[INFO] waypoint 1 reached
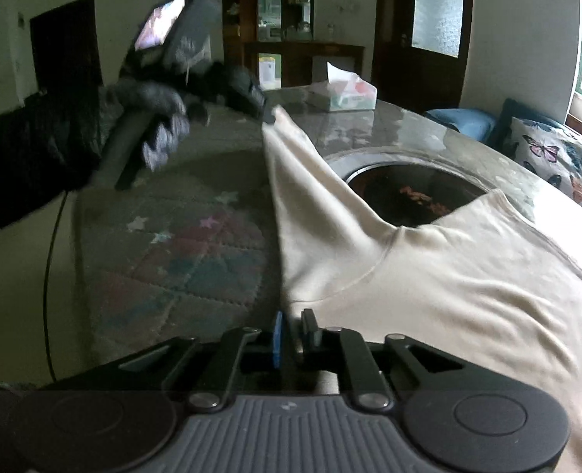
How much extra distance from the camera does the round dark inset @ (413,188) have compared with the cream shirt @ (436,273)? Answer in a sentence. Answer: Taking the cream shirt @ (436,273) as the reference, the round dark inset @ (413,188) is farther away by 0.131 m.
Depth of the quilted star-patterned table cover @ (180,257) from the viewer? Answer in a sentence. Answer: From the viewpoint of this photo, the quilted star-patterned table cover @ (180,257) is 0.221 m away.
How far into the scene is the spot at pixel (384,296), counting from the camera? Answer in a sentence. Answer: The photo places the spot at pixel (384,296) at a depth of 0.168 m.
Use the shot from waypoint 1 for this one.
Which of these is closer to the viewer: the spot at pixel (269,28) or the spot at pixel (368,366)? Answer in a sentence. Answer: Looking at the spot at pixel (269,28) and the spot at pixel (368,366), what sits nearer the lens is the spot at pixel (368,366).
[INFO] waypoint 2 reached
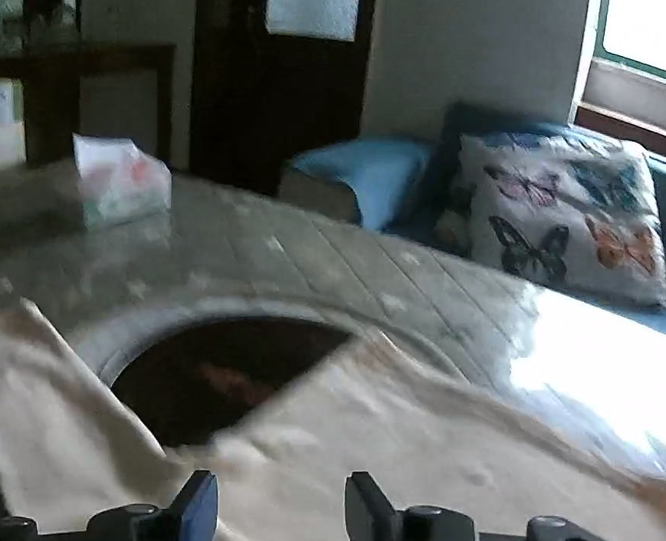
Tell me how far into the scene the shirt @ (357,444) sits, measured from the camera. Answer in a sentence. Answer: Seen from the camera, the shirt @ (357,444) lies at a depth of 0.344 m.
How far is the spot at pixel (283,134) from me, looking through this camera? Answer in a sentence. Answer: The spot at pixel (283,134) has a depth from the camera of 2.529 m.
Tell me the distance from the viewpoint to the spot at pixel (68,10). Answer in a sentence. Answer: Seen from the camera, the spot at pixel (68,10) lies at a depth of 2.655 m.
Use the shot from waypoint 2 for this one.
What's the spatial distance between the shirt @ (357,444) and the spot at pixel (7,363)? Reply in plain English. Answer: Straight-line distance, the shirt @ (357,444) to the spot at pixel (7,363): 0.253 m.
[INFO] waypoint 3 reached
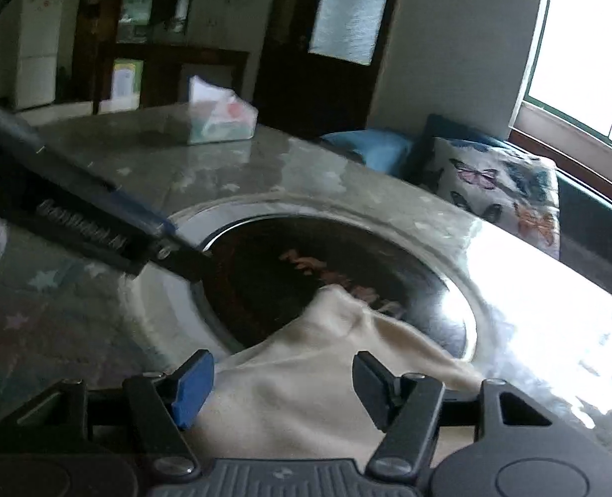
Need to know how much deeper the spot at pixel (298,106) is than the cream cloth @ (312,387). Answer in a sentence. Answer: With the cream cloth @ (312,387) set to zero depth, the spot at pixel (298,106) sits at 2.273 m.
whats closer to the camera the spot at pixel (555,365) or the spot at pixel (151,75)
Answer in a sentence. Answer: Weighing the spot at pixel (555,365) against the spot at pixel (151,75) for camera distance, the nearer is the spot at pixel (555,365).
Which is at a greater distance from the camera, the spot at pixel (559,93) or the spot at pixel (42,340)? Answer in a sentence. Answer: Of the spot at pixel (559,93) and the spot at pixel (42,340), the more remote from the camera is the spot at pixel (559,93).
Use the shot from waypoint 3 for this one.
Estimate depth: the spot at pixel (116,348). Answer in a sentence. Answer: The depth of the spot at pixel (116,348) is 0.188 m.
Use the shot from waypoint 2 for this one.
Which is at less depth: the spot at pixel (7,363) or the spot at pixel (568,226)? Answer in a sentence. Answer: Looking at the spot at pixel (7,363) and the spot at pixel (568,226), what sits nearer the lens is the spot at pixel (7,363).
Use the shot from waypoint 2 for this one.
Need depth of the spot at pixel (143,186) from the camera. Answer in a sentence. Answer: The distance between the lens and the spot at pixel (143,186) is 0.641 m.
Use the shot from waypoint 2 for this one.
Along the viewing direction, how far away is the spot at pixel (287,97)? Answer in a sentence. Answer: The distance between the lens and the spot at pixel (287,97) is 2.467 m.
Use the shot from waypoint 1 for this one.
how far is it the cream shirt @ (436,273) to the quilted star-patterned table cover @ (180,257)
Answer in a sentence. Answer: The cream shirt @ (436,273) and the quilted star-patterned table cover @ (180,257) are 0.199 m apart.
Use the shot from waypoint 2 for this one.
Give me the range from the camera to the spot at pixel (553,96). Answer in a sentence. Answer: In camera coordinates, the spot at pixel (553,96) has a depth of 1.828 m.
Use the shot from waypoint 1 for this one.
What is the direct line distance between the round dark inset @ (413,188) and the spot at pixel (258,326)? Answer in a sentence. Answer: The round dark inset @ (413,188) and the spot at pixel (258,326) sit about 0.253 m from each other.
